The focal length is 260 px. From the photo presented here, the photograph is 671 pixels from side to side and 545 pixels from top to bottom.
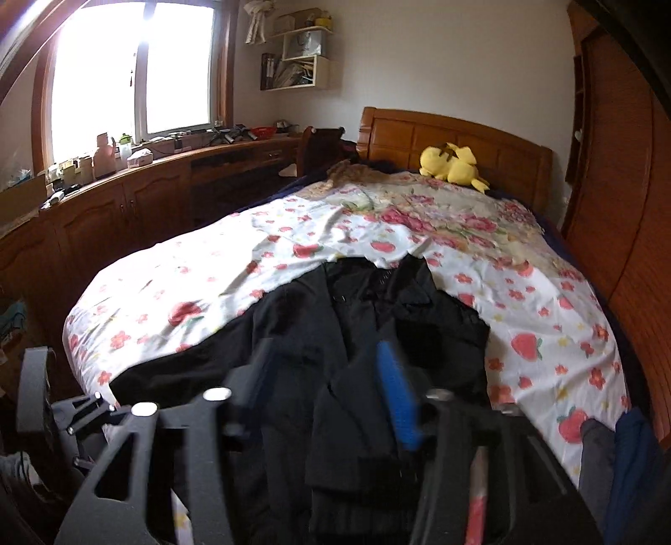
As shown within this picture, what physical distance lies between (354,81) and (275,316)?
6.377ft

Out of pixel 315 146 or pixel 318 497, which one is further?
pixel 315 146

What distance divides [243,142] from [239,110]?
51.1 centimetres

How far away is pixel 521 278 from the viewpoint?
617mm

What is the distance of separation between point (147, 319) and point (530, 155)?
2075mm

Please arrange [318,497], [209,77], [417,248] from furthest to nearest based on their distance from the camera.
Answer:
1. [209,77]
2. [417,248]
3. [318,497]

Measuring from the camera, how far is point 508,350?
40.4 cm

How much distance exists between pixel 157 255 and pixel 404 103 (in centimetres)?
181.2

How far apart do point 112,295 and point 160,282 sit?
14.3 cm

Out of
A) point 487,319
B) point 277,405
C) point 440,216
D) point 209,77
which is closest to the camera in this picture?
point 277,405

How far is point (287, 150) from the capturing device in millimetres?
1686

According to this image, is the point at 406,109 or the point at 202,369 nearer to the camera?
the point at 202,369

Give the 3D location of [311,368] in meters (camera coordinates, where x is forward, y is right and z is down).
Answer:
(0.378, -0.025, 0.134)

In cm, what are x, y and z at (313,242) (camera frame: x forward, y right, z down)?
(72.5, -4.2, -10.7)

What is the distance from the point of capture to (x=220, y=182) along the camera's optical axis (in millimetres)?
1322

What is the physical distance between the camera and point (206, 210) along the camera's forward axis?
1306 millimetres

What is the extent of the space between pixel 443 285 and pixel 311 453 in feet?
1.621

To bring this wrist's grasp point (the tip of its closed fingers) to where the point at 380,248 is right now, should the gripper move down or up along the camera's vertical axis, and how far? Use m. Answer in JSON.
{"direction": "up", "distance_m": 0.131}

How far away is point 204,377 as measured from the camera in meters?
0.322

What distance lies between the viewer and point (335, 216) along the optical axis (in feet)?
3.007

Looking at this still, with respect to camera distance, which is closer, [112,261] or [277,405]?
[277,405]

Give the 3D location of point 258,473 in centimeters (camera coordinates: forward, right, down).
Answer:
(22.6, -7.9, 22.0)

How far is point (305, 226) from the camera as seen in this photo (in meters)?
0.829

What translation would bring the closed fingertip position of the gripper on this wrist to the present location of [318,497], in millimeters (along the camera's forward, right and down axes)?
(79, -11, 201)

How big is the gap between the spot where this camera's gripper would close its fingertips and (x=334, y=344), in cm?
30.1

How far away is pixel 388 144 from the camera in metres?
1.601

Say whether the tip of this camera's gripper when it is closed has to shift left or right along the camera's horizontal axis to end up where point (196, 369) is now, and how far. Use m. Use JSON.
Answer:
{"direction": "left", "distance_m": 0.198}
